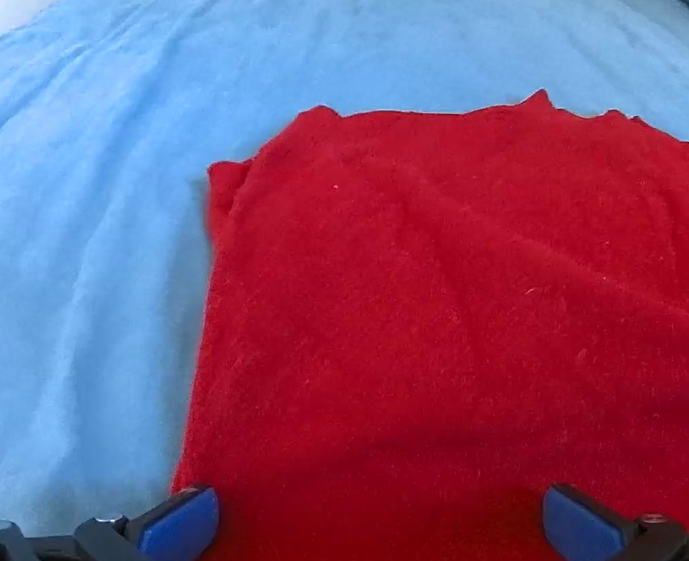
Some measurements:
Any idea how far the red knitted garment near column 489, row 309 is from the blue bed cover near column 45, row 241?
18.7cm

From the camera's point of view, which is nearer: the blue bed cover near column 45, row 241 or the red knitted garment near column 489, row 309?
the red knitted garment

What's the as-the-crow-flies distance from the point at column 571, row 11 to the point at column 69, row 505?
64.3cm

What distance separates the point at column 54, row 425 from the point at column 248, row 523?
7.4cm

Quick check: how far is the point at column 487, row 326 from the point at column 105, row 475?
13.1cm

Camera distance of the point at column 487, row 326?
16.1cm

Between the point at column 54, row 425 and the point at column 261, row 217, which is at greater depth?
the point at column 261, row 217

